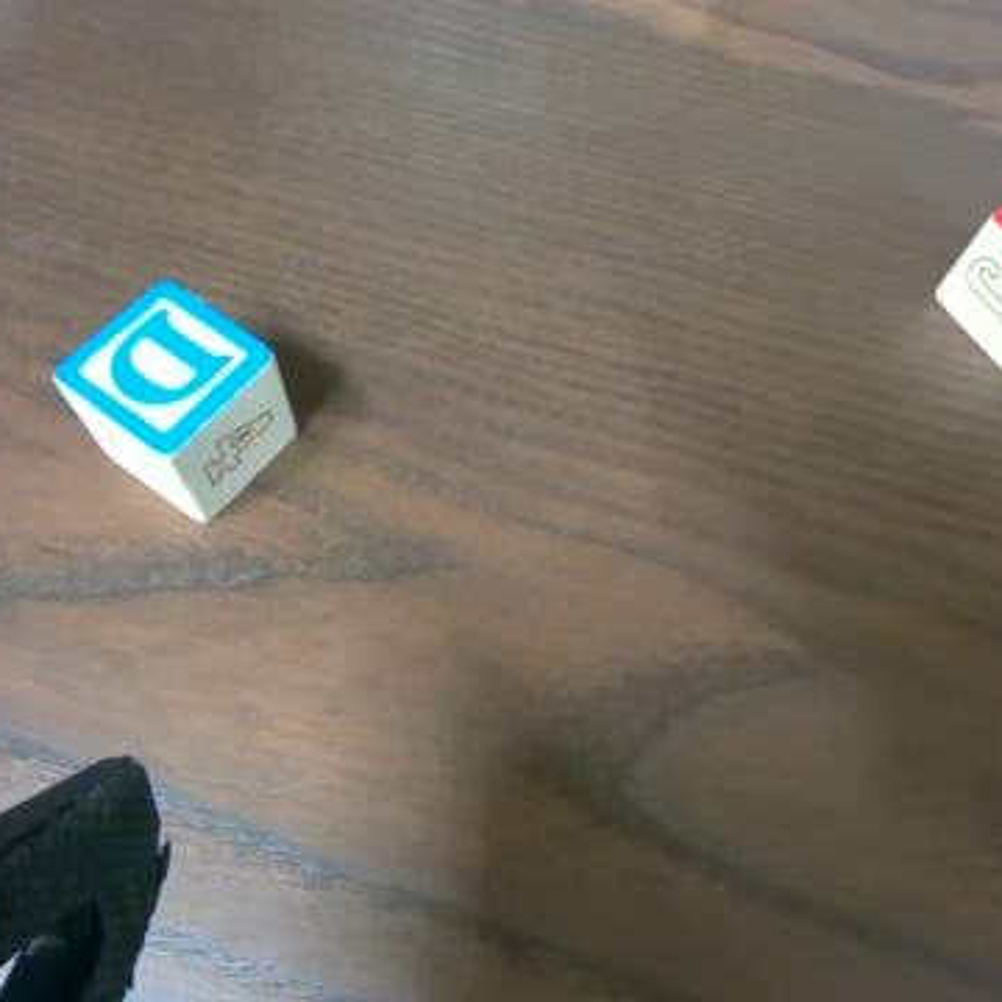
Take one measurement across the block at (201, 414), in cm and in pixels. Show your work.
Actual span ≈ 4.0 cm
Edge pixels: (110, 323), (259, 472)
Span in pixels = √((259 − 110)² + (472 − 323)²) = 211 px
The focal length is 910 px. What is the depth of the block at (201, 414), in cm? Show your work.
Depth = focal length × actual span / span in pixels = 910 × 4.0 / 211 = 17.3 cm
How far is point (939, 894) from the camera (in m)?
0.172
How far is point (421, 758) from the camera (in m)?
0.172
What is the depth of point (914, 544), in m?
0.204
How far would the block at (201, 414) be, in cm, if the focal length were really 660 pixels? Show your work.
Depth = focal length × actual span / span in pixels = 660 × 4.0 / 211 = 12.5 cm
